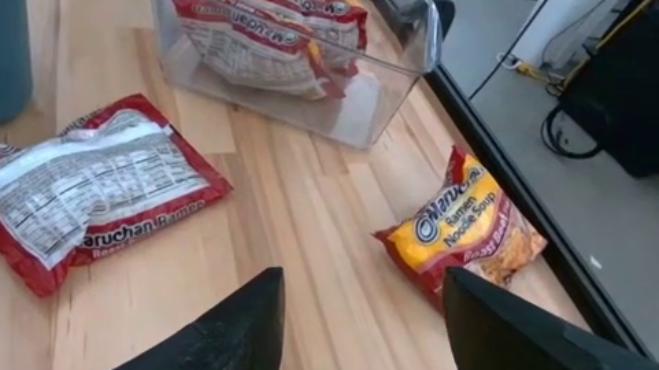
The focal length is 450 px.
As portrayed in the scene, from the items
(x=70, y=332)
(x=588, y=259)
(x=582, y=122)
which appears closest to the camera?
(x=70, y=332)

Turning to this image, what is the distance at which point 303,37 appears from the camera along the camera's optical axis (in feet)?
1.15

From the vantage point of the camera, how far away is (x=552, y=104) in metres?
2.33

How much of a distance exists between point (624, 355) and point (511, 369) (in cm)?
1.7

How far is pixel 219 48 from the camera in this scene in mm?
374

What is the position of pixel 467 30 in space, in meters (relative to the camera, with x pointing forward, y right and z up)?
(2.590, 0.792, 0.880)

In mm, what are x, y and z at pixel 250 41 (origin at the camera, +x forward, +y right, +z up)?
(365, -64, 115)

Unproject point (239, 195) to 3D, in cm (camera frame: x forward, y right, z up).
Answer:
(35.0, -7.1, -0.8)

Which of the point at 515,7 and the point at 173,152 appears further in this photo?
the point at 515,7

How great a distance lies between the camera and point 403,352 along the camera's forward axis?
0.987 ft

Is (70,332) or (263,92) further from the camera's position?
(263,92)

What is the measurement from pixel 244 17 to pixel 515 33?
2.83 m

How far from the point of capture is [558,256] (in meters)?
0.40

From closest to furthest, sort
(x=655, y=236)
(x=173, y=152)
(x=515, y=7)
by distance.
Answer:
(x=173, y=152) → (x=655, y=236) → (x=515, y=7)

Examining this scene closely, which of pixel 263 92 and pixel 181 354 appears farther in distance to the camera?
pixel 263 92

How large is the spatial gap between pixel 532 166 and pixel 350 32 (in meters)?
1.73

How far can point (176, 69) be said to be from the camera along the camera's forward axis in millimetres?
395

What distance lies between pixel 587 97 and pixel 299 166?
2.17 meters

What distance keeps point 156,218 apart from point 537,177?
1853 millimetres

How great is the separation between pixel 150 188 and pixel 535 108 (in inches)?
90.62

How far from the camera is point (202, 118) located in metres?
0.40

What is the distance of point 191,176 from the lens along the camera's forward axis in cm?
32.5

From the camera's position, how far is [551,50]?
2.48 m
